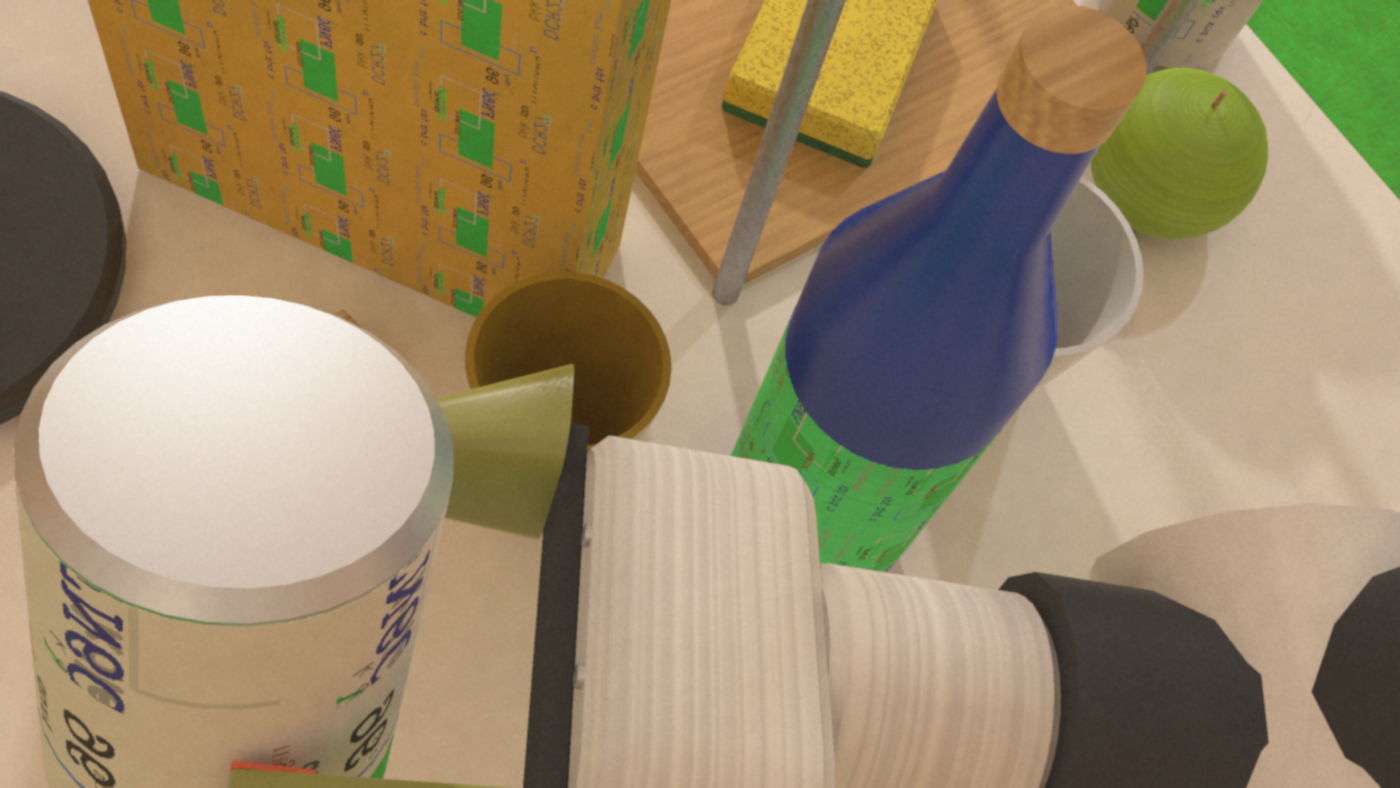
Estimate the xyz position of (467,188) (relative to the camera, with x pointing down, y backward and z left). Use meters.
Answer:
(-0.075, -0.549, 0.085)

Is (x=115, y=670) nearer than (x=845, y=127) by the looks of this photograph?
Yes

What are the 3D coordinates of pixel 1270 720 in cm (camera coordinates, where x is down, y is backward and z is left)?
(6.8, -31.4, -11.9)

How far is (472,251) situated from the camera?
1.920 ft

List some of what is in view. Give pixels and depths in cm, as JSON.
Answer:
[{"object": "can", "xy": [226, 543], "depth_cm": 24.7}]

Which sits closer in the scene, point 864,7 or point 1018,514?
point 1018,514

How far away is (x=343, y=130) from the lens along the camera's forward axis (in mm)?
548

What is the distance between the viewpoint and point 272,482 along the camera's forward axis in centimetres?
25.7

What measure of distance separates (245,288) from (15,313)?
87mm

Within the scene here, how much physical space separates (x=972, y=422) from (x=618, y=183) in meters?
0.200

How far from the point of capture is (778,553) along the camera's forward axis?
315 mm

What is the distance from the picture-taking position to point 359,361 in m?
0.280

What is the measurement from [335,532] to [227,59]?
337 millimetres

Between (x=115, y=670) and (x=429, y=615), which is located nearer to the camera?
(x=115, y=670)

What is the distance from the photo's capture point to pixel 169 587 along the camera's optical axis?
24.0cm

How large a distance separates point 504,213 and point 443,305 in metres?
0.090

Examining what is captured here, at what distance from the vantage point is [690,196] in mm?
663

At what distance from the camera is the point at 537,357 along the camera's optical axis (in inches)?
22.35
